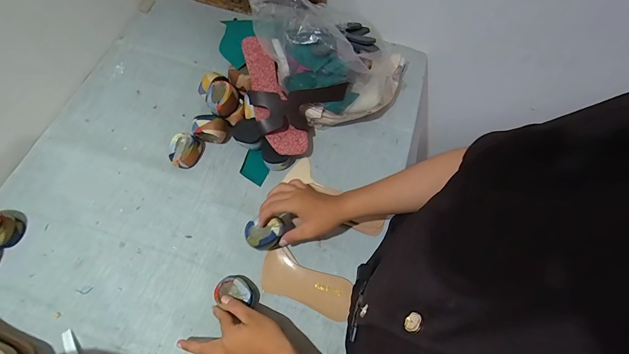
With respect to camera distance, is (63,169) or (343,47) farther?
(63,169)

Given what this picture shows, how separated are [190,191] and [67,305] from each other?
0.249 metres

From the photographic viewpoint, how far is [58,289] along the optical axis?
0.501 m

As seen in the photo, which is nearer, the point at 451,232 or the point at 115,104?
the point at 451,232

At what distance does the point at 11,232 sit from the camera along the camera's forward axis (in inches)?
20.20

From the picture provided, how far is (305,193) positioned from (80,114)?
19.52 inches

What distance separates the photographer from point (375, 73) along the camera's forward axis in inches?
22.45

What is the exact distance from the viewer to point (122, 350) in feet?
1.553

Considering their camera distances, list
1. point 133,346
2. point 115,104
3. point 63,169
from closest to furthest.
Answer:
point 133,346, point 63,169, point 115,104

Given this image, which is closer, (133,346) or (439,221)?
(439,221)

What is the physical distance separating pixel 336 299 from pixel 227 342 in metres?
0.174

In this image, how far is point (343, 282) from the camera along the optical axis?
518mm

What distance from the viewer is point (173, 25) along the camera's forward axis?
2.397ft

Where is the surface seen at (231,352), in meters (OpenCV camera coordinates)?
(-0.110, 0.235, 0.425)

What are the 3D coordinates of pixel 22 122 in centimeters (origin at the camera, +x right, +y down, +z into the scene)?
(-54.9, -10.3, 59.6)

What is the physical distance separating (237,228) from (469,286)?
417 mm

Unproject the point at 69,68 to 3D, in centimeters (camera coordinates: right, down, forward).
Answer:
(-50.9, -22.6, 66.1)

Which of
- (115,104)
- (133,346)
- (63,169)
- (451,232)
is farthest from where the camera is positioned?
(115,104)

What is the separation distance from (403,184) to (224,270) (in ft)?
1.048

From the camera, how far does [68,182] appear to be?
56.7 cm

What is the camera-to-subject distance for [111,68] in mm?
673

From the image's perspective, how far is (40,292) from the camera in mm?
498

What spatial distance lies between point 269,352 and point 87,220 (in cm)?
38.9
